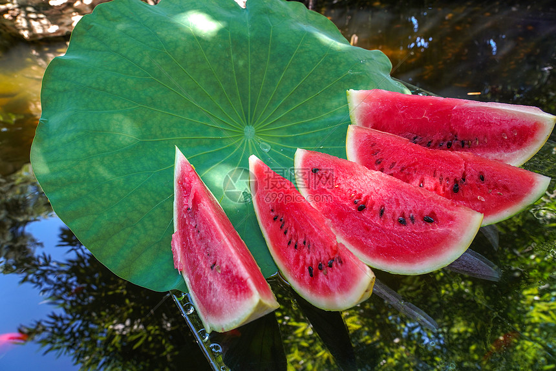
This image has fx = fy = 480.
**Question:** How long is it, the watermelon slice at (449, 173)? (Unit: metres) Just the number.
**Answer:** 0.190

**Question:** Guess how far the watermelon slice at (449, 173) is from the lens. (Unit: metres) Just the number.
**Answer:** 0.454

